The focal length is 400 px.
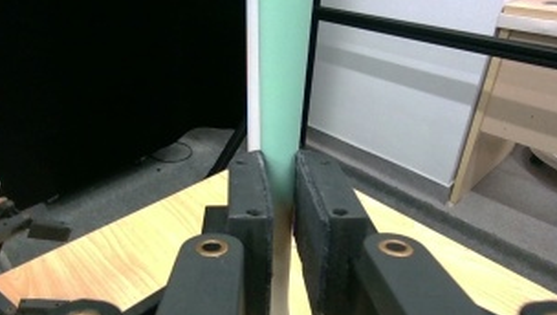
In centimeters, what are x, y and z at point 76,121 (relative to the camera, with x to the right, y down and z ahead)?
(-76.3, -13.5, 143.9)

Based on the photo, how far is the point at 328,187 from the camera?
86 millimetres

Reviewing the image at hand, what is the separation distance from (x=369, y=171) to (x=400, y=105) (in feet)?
1.132

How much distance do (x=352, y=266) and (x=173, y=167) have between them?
70.14 inches

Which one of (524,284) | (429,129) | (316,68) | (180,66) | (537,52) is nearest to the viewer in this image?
(524,284)

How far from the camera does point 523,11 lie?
1204mm

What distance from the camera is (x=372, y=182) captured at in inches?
68.03

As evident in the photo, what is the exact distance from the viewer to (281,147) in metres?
0.096

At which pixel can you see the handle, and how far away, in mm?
[284,50], 86 mm

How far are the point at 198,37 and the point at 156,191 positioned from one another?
2.236 ft

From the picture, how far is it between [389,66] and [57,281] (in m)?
1.384

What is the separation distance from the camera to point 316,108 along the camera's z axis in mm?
1895

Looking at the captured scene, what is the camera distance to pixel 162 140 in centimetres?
177.9

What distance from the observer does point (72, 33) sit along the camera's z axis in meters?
1.298

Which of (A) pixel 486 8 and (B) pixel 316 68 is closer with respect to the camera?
(A) pixel 486 8

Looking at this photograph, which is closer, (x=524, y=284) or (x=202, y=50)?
(x=524, y=284)

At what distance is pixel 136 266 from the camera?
0.498 m

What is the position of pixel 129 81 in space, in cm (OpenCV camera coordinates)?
(-59.4, -30.3, 154.0)
